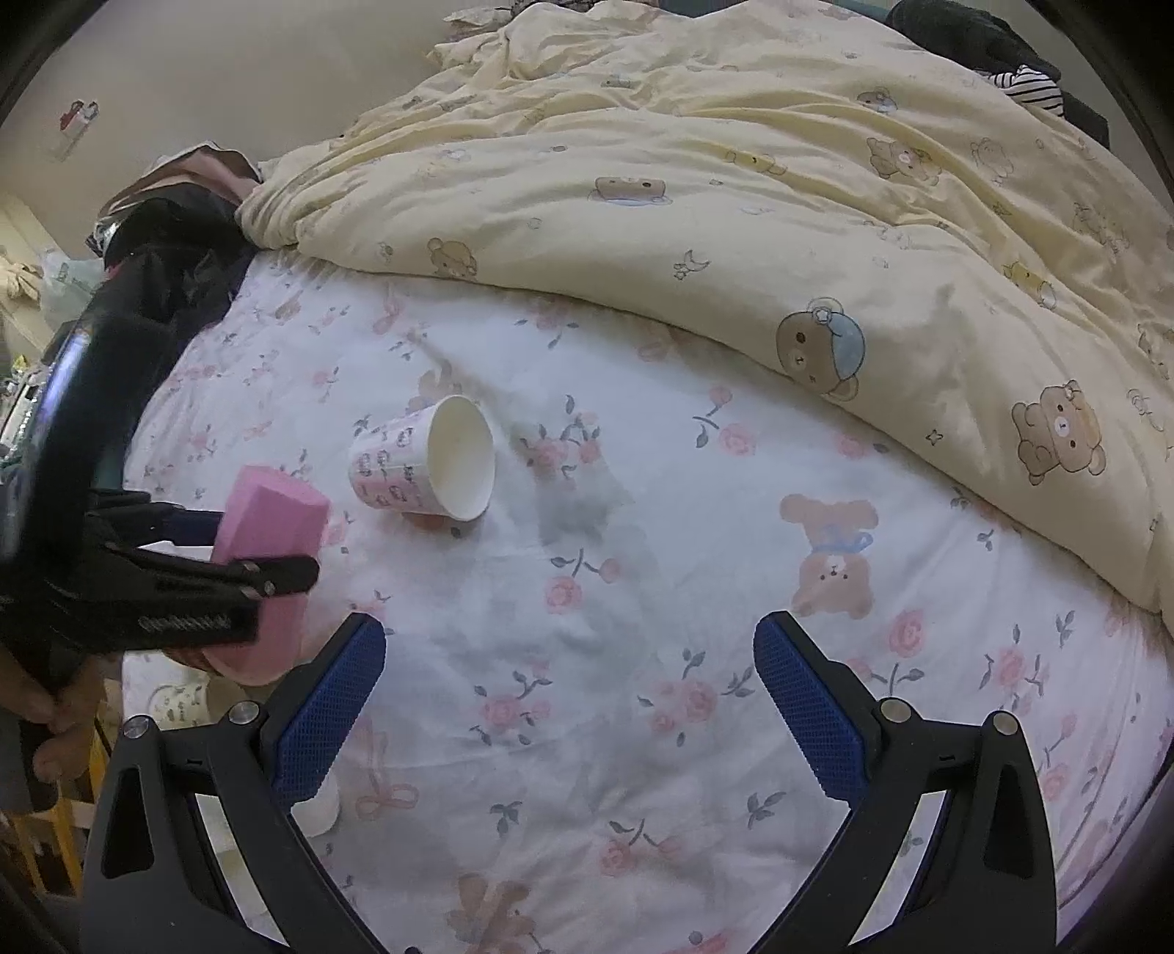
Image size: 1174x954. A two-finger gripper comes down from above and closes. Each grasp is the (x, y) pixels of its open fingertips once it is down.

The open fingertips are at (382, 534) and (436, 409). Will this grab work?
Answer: Yes

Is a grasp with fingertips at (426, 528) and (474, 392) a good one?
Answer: Yes

